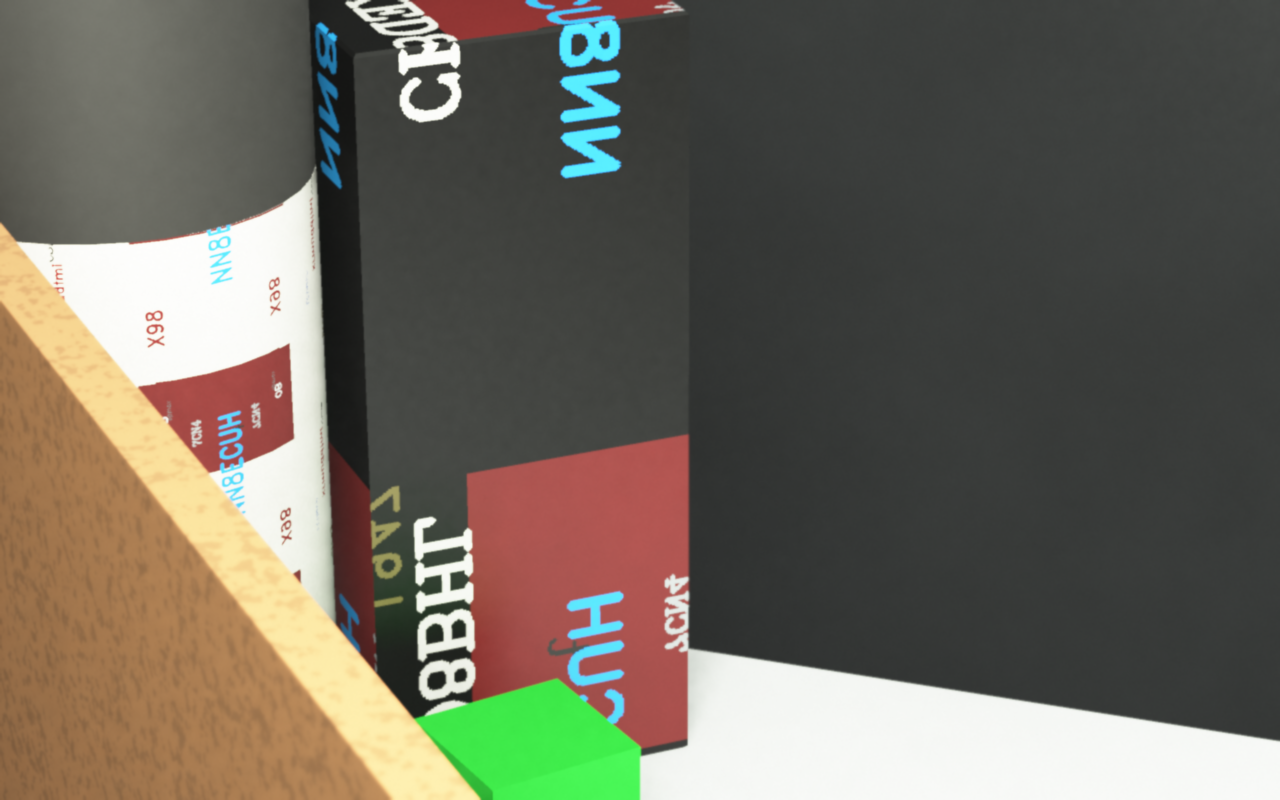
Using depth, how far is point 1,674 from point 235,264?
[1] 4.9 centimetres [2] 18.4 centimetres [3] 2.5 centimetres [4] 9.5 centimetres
2
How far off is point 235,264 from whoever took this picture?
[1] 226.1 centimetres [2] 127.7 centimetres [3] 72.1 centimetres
3
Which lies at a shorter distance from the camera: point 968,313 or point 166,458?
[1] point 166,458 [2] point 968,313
1
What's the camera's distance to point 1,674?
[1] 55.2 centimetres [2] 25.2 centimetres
1
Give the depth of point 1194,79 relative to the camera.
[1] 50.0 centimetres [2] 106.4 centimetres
2
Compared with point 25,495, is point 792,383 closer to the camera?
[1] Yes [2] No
2
